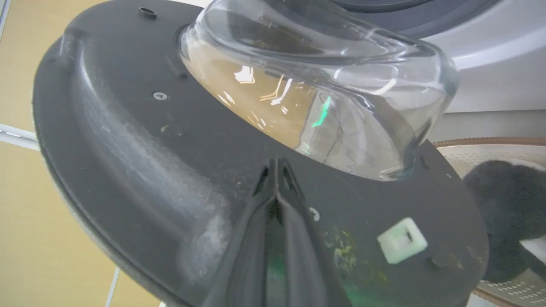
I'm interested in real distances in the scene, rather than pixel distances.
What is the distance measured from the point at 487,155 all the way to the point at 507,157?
2.5 cm

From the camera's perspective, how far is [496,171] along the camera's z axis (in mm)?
326

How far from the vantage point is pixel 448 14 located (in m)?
0.25

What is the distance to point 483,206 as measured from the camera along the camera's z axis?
0.33m

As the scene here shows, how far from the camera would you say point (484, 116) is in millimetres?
435

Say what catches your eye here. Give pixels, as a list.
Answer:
- glass bowl (324,85)

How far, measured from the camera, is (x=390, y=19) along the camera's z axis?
32.3 centimetres

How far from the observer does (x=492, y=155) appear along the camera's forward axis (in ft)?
1.09

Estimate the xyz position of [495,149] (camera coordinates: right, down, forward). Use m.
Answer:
(0.358, -0.004, 0.322)

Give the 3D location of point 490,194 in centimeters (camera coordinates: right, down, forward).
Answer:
(35.5, 7.0, 32.6)

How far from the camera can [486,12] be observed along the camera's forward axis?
210mm

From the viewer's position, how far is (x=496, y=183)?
1.057 feet
